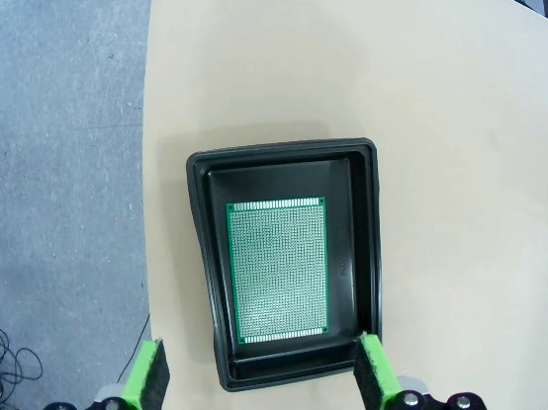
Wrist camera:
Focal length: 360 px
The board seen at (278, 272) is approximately 3 inches in width.
